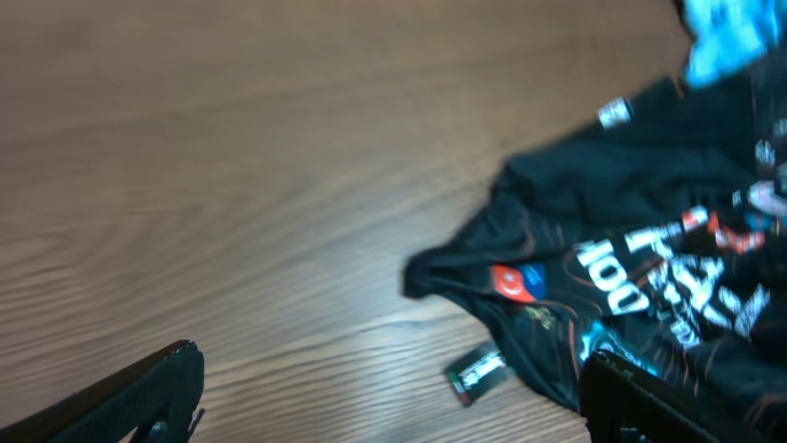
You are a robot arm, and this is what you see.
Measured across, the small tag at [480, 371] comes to twenty-seven millimetres.
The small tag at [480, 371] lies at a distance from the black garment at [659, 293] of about one hundred fifty-four millimetres.
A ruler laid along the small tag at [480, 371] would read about forty-two millimetres.
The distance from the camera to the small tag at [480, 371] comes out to two hundred eighty-two millimetres.
